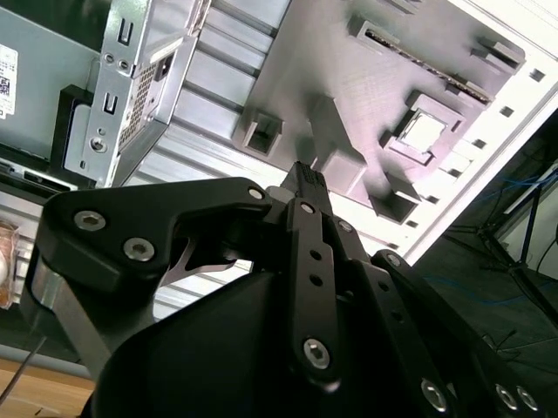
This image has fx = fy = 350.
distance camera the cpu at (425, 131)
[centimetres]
approx. 34.5 cm
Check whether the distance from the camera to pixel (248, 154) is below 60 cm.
yes
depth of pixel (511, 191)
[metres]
approx. 1.334 m
